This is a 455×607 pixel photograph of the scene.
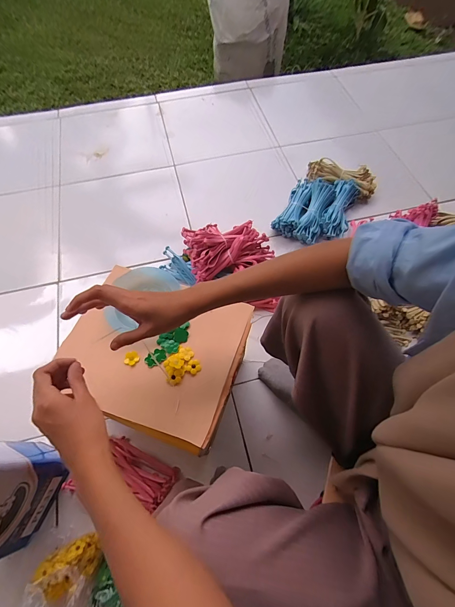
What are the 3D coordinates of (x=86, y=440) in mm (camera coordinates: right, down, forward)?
(-139, 135, 289)

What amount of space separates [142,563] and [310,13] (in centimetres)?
244.0

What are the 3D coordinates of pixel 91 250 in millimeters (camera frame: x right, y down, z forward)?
(-1046, -406, 2242)

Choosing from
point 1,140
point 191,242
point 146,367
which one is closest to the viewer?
point 146,367

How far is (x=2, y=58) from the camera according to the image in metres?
1.618

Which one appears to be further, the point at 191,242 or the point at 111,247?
the point at 111,247

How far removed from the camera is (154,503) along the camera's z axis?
0.543 metres

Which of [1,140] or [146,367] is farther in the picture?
[1,140]

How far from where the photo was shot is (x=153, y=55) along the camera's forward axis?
171.7cm

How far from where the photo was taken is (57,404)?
0.980ft

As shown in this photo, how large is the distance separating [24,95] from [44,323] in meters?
1.457

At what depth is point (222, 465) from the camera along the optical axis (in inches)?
24.04

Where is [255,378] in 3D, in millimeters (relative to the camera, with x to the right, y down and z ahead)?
(67, 176, 691)

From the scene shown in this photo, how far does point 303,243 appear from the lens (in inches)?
33.24

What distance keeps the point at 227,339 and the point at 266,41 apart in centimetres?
138.7

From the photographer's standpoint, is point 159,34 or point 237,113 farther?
point 159,34

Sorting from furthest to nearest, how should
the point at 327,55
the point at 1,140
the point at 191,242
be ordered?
the point at 327,55
the point at 1,140
the point at 191,242

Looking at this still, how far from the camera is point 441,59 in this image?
1303 millimetres

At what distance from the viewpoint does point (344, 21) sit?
5.172 feet

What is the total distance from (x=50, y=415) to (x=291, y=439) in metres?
0.501

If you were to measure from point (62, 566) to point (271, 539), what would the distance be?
40.8 cm

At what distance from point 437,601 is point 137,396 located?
1.251 ft

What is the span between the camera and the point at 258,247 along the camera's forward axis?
0.785m
